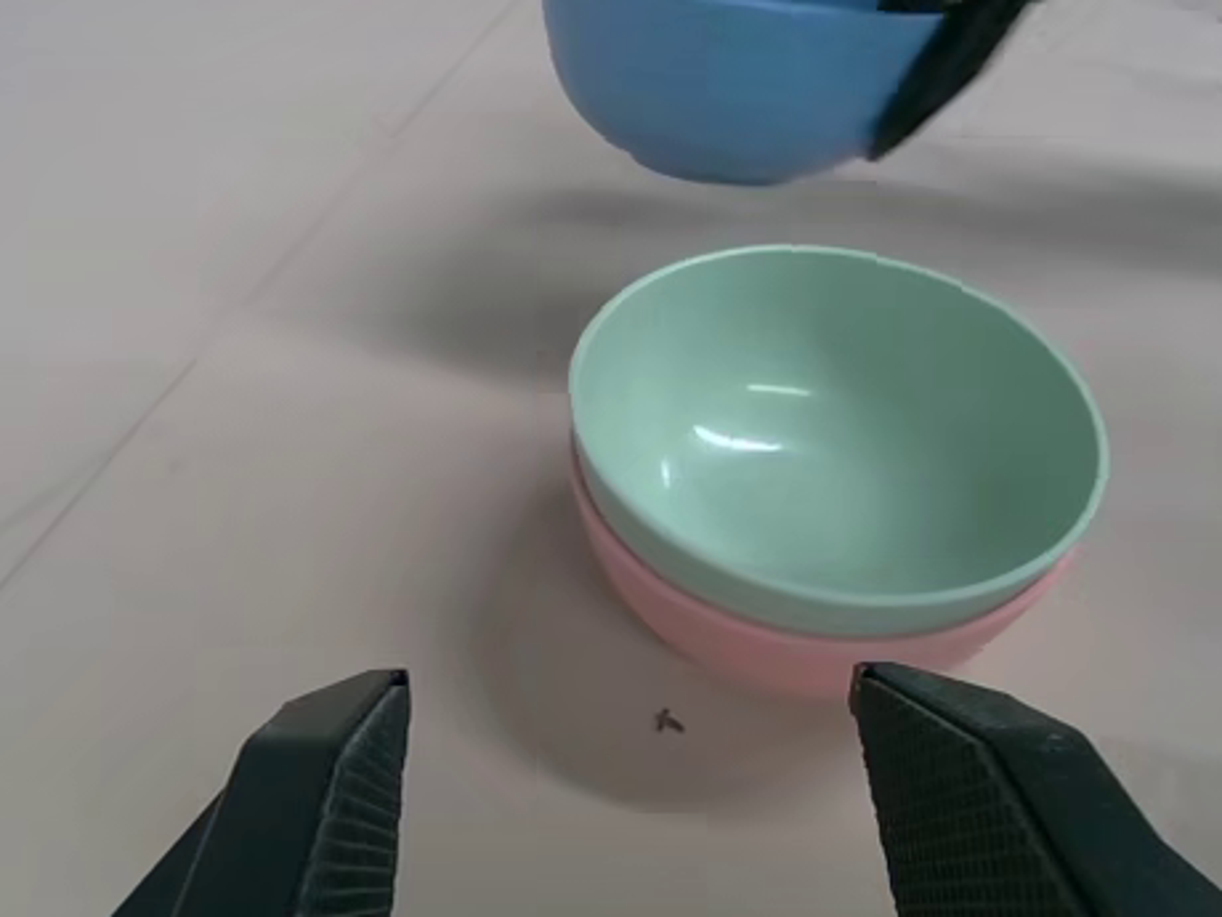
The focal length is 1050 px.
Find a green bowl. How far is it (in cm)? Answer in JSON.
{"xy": [835, 445], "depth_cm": 32.0}
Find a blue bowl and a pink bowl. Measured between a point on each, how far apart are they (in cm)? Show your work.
Blue bowl: at (729, 75), depth ≈ 30.8 cm
Pink bowl: at (806, 665), depth ≈ 24.0 cm
Gap across the image ≈ 17.1 cm
Depth gap = 30.8 - 24.0 = 6.8 cm
Total distance = sqrt(gap across the image^2 + depth gap^2) = sqrt(17.1^2 + 6.8^2) = 18.4 cm
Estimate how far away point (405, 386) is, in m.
0.36
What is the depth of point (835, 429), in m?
0.32
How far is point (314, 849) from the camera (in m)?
0.07
